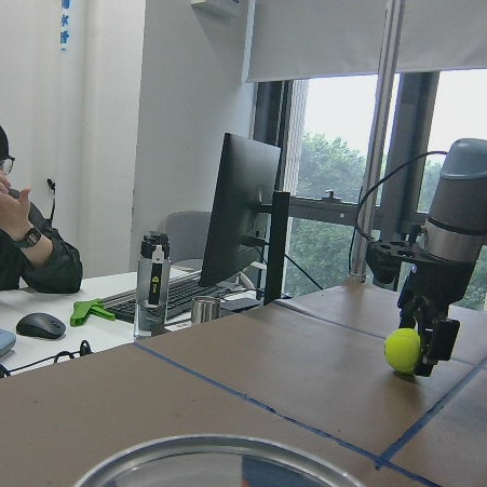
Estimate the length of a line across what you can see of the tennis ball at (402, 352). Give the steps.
Actual size ~ 6.5 cm
Edge pixels: (402, 328), (402, 373)
Size in the image = 373 - 328 = 45 px
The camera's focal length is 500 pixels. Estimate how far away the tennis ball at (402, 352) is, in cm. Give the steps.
Distance = focal length * actual size / size in the image = 500 * 6.5 / 45 = 72.2 cm
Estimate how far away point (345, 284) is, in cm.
132.4
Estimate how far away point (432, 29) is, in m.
2.23
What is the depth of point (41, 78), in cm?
263.3
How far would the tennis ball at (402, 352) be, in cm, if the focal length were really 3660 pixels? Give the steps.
Distance = focal length * actual size / size in the image = 3660 * 6.5 / 45 = 528.7 cm
